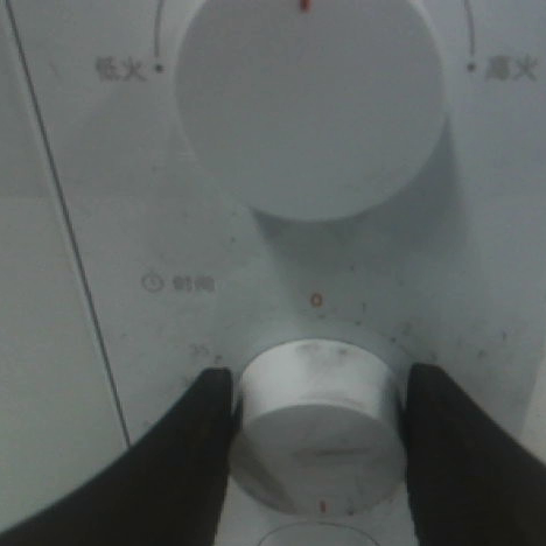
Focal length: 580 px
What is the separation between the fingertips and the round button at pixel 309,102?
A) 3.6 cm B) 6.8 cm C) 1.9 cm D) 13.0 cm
B

